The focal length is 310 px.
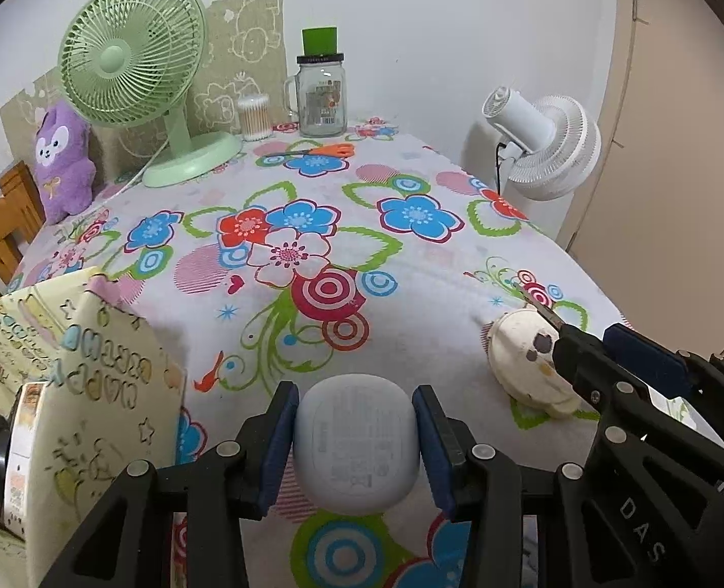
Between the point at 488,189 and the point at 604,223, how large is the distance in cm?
95.6

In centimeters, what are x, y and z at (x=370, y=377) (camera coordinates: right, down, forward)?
(0.3, 3.1, 11.2)

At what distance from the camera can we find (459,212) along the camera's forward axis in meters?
0.301

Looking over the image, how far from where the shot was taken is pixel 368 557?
0.108 metres

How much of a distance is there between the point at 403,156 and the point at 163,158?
0.374 meters

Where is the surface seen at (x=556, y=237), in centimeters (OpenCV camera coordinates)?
(85.2, -25.7, 116.5)

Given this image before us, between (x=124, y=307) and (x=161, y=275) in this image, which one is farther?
(x=161, y=275)

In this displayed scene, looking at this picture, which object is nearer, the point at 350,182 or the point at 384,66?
the point at 350,182

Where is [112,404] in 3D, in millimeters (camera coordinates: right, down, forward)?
(-101, 43, 91)

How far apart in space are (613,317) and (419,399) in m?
0.226

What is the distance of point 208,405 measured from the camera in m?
0.161

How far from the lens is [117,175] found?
43.7 centimetres

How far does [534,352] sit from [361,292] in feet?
0.417

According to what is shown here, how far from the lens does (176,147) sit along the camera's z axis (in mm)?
384

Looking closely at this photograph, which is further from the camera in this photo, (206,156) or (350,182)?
(206,156)

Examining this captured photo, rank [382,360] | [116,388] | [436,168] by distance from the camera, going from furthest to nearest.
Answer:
[436,168], [382,360], [116,388]

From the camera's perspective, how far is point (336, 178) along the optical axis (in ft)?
1.142

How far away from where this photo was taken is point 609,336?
0.393ft

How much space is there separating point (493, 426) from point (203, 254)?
0.265 m

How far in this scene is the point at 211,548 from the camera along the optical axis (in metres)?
0.040

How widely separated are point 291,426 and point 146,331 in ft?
0.310

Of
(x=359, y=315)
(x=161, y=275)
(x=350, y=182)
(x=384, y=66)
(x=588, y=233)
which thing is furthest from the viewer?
(x=588, y=233)

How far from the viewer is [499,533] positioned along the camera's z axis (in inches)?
1.80
